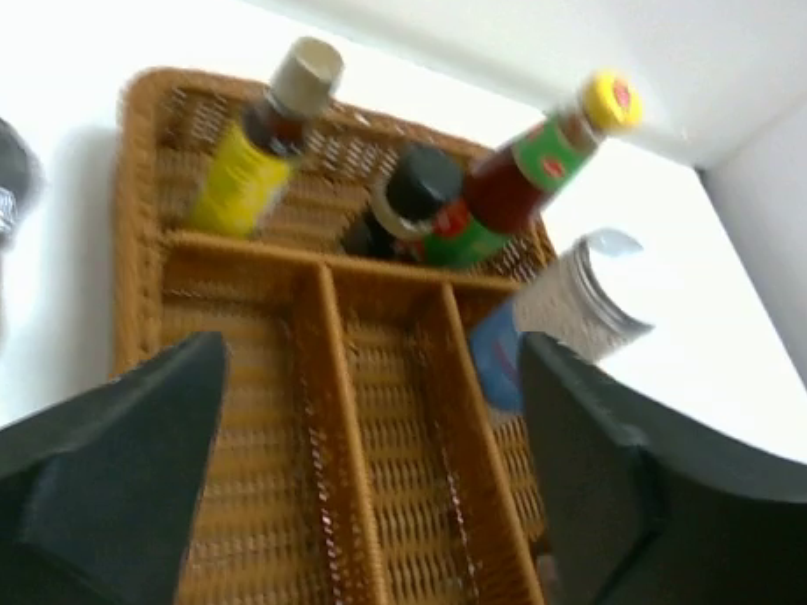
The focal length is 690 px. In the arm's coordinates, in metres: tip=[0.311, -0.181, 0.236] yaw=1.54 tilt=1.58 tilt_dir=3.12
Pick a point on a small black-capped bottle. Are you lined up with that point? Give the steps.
Small black-capped bottle: at (425, 181)
Going straight down, the gripper lands at: (122, 584)
Gap right in the image ≈ 0.085 m
Gap up in the image ≈ 0.193 m
Image right, in the arm's axes = (cos(yaw), sin(yaw)) = (cos(1.54), sin(1.54)) = (0.031, 1.000)
Image up, in the arm's axes = (-sin(yaw), cos(yaw)) = (-1.000, 0.031)
Move = gap right × image right + gap up × image up = 0.085 × (0.031, 1.000) + 0.193 × (-1.000, 0.031) = (-0.190, 0.091) m
Target = tip + move = (0.311, -0.181) + (-0.190, 0.091) = (0.121, -0.090) m
Distance to move = √((-0.190)² + 0.091²) = 0.211 m
Lined up (within 0.02 m)? 0.211 ≥ 0.02, so no
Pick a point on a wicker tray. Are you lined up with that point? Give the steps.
Wicker tray: at (371, 519)
Going straight down, the gripper lands at: (122, 584)
Gap right in the image ≈ 0.090 m
Gap up in the image ≈ 0.029 m
Image right, in the arm's axes = (cos(yaw), sin(yaw)) = (cos(1.54), sin(1.54)) = (0.031, 1.000)
Image up, in the arm's axes = (-sin(yaw), cos(yaw)) = (-1.000, 0.031)
Move = gap right × image right + gap up × image up = 0.090 × (0.031, 1.000) + 0.029 × (-1.000, 0.031) = (-0.026, 0.091) m
Target = tip + move = (0.311, -0.181) + (-0.026, 0.091) = (0.285, -0.090) m
Distance to move = √((-0.026)² + 0.091²) = 0.095 m
Lined up (within 0.02 m)? 0.095 ≥ 0.02, so no
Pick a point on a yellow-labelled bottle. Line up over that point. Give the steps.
Yellow-labelled bottle: at (257, 151)
Going straight down, the gripper lands at: (122, 584)
Gap right in the image ≈ -0.005 m, after correcting for the viewing angle (in raw pixels, the point is right of the landing spot)
Gap up in the image ≈ 0.173 m
Image right, in the arm's axes = (cos(yaw), sin(yaw)) = (cos(1.54), sin(1.54)) = (0.031, 1.000)
Image up, in the arm's axes = (-sin(yaw), cos(yaw)) = (-1.000, 0.031)
Move = gap right × image right + gap up × image up = -0.005 × (0.031, 1.000) + 0.173 × (-1.000, 0.031) = (-0.173, 0.000) m
Target = tip + move = (0.311, -0.181) + (-0.173, 0.000) = (0.138, -0.181) m
Distance to move = √((-0.173)² + 0.000²) = 0.173 m
Lined up before moving (within 0.02 m)? 0.173 ≥ 0.02, so no
